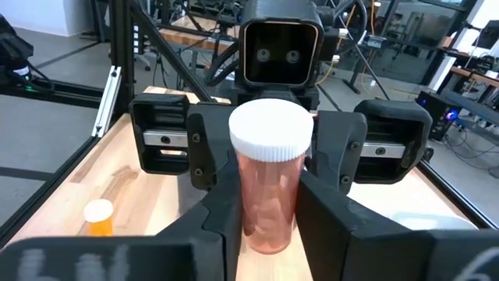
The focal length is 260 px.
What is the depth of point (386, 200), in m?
0.482
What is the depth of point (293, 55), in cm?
16.2
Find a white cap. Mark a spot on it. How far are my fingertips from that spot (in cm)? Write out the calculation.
Where the fingertips would meet: at (272, 182), depth ≈ 10.9 cm
White cap: at (270, 123), depth ≈ 8.0 cm
Forward = object depth - fingertip depth = 8.0 - 10.9 = -2.9 cm
Right of the fingertips ≈ -0.3 cm
Down from the fingertips ≈ -2.3 cm
Total distance = √(forward² + right² + down²) = √((-2.9)² + (-0.3)² + (-2.3)²) = 3.7 cm
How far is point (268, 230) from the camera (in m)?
0.099
